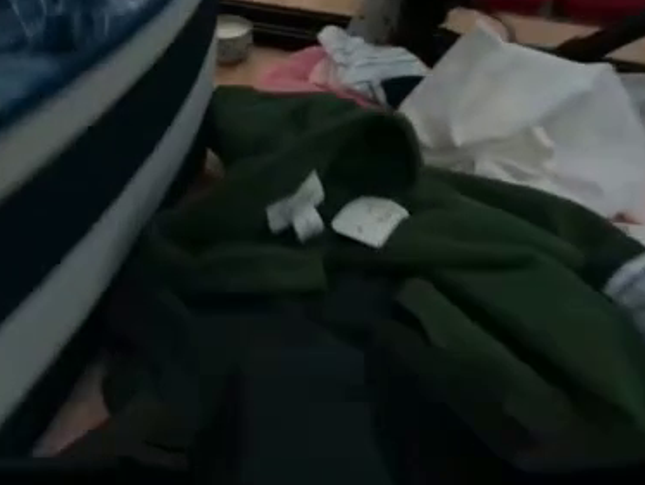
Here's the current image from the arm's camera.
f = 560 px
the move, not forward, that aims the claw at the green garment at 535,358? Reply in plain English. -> I'd say 13.3 cm to the right and 9.5 cm down.
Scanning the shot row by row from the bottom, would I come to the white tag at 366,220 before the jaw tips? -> No.
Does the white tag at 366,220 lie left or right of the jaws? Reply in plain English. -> Right.
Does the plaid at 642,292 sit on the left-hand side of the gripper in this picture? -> No
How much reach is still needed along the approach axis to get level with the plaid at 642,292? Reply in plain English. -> 18.1 cm forward.
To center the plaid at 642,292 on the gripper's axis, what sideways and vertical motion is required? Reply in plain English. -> The sideways and vertical offset from the gripper's axis to the plaid at 642,292 is 19.9 cm to the right and 7.0 cm down.
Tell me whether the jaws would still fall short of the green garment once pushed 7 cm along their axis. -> Yes
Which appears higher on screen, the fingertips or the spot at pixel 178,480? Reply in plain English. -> In the photo, the fingertips appear higher than the spot at pixel 178,480.
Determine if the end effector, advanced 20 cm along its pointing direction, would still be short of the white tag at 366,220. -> Yes
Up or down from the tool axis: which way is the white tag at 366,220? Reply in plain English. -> For pointing at the white tag at 366,220, the required vertical shift in the gripper's frame is down.
